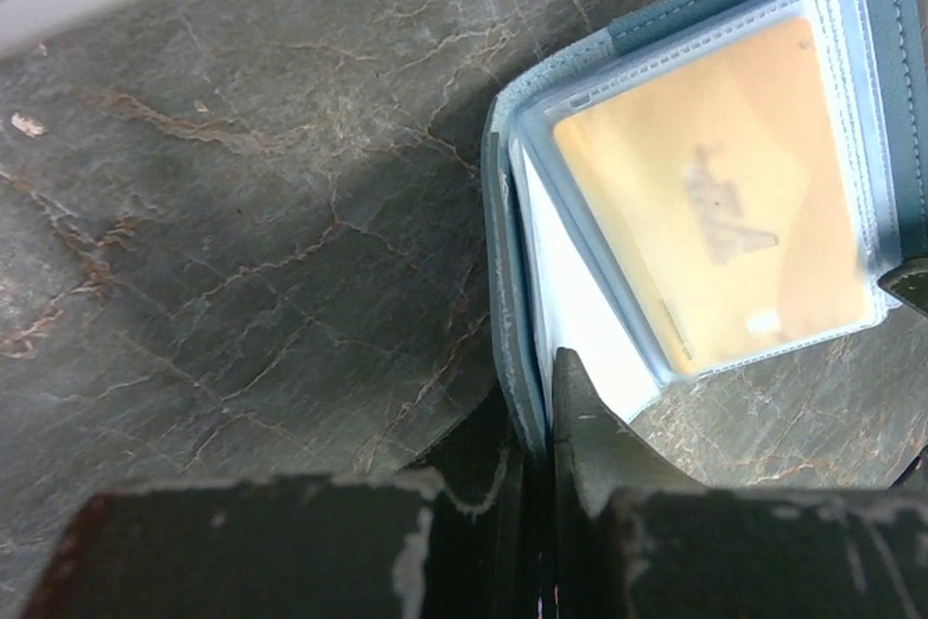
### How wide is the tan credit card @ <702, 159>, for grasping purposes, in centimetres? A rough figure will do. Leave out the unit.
5

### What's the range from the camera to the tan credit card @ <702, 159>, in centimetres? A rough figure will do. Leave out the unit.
13

